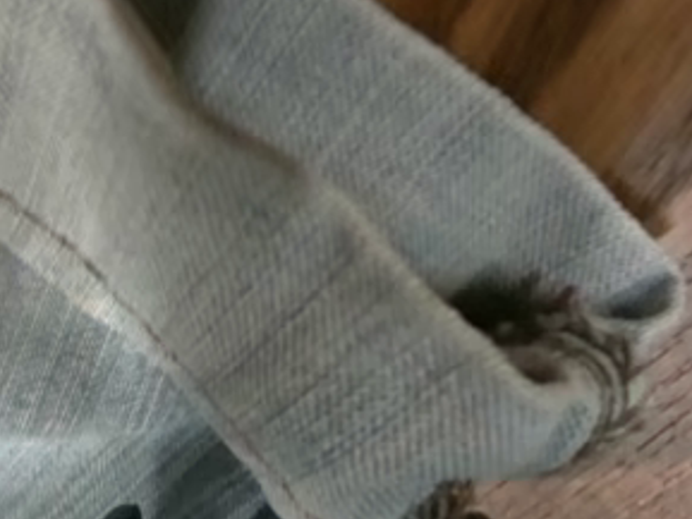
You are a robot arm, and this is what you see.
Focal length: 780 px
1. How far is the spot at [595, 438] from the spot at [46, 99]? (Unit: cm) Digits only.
7.1
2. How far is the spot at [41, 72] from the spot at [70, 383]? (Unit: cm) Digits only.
3.5
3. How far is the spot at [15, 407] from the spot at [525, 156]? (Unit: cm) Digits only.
6.0
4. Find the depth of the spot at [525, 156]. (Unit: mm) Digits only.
68
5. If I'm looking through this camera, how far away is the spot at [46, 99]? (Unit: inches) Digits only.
2.5
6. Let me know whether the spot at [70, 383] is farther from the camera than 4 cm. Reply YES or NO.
YES
